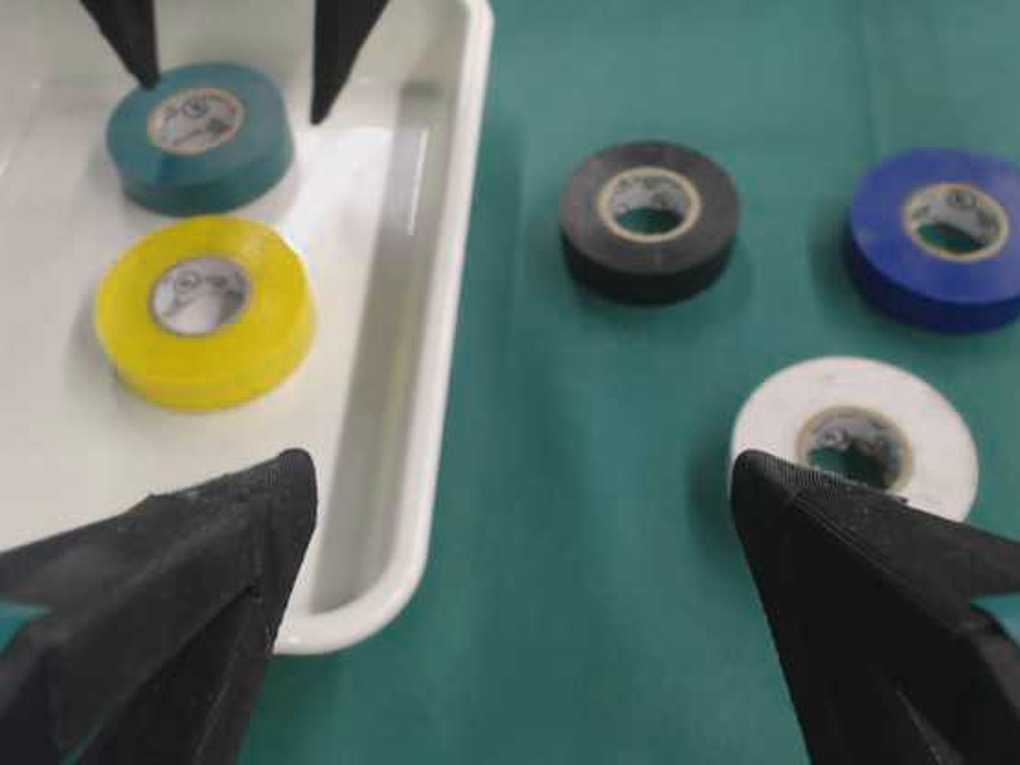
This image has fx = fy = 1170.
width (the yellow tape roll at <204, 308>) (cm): 7.3
